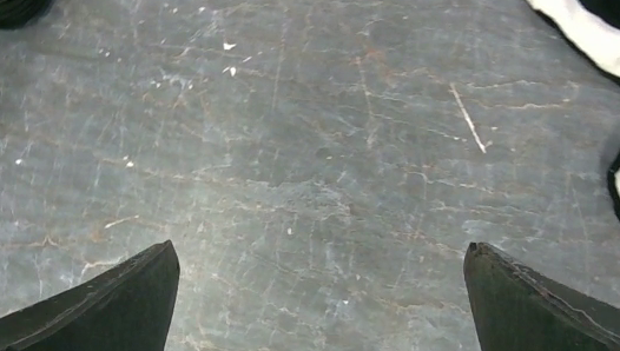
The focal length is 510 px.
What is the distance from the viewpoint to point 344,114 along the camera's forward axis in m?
0.466

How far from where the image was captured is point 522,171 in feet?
1.454

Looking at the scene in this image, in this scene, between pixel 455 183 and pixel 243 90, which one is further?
pixel 243 90

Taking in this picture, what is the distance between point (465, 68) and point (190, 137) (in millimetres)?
259

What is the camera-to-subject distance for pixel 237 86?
48.0cm

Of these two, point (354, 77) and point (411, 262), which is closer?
point (411, 262)

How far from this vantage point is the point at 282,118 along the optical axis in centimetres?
47.1

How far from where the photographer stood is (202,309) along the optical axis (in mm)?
453

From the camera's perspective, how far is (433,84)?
0.463 m

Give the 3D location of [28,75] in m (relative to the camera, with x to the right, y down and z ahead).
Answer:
(-0.272, -0.096, 0.503)

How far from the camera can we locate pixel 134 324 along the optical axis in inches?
4.54

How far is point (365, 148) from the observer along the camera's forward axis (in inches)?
18.10

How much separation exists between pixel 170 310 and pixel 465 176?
0.356 meters

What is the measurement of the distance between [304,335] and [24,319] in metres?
0.372

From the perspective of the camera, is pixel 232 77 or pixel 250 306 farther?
pixel 232 77

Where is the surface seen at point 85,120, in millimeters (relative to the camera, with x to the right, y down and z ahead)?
(-212, -52, 490)

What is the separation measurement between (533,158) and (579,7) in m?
0.137

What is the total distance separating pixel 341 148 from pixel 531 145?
0.168 m

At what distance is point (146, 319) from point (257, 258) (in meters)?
0.335

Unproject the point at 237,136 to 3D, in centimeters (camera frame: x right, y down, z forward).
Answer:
(-6.6, -3.6, 47.3)

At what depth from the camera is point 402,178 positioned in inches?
17.82
